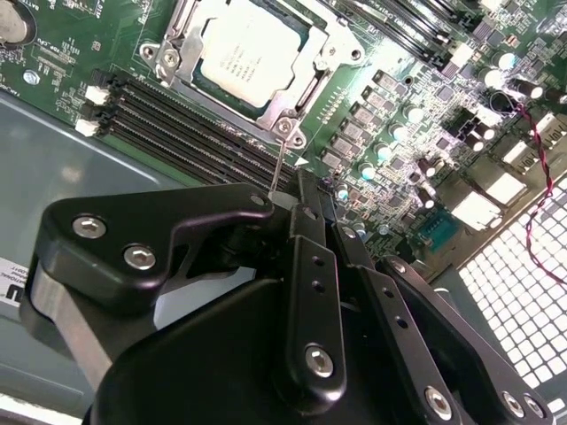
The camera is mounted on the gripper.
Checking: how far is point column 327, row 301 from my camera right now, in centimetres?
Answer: 7.9 cm
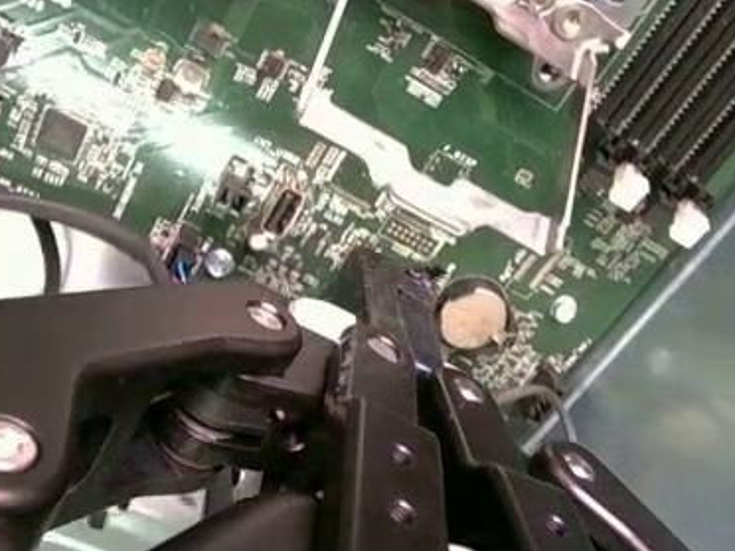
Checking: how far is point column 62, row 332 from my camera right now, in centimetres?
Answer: 8.5 cm
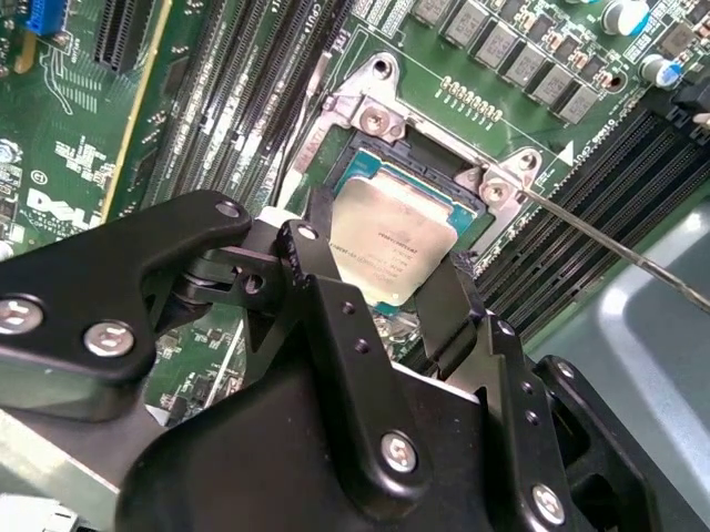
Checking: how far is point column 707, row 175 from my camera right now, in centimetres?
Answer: 14.3 cm
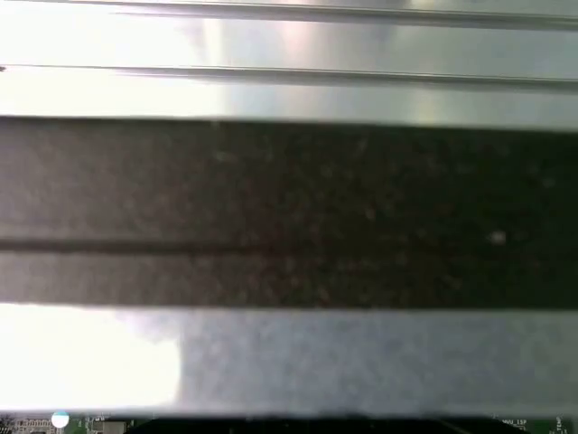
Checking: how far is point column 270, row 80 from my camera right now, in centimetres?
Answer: 20.7 cm
